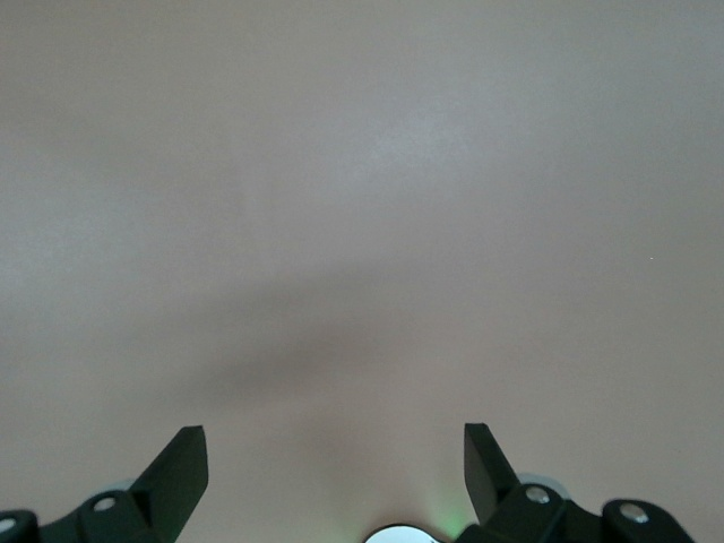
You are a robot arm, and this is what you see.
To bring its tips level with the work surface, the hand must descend 49.7 centimeters.
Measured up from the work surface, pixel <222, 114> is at 0.0 centimeters.
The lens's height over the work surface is 64.8 centimeters.
